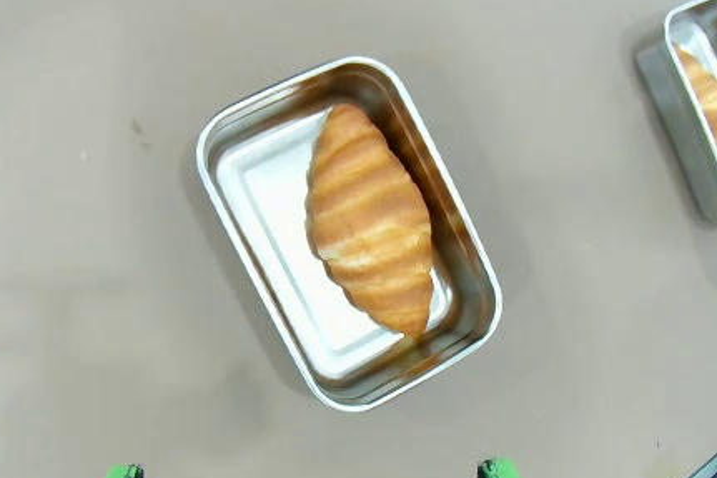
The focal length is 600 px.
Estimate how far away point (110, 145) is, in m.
0.36
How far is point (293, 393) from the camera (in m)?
0.38
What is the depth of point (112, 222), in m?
0.36
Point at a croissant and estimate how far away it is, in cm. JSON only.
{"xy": [368, 215], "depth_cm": 33.9}
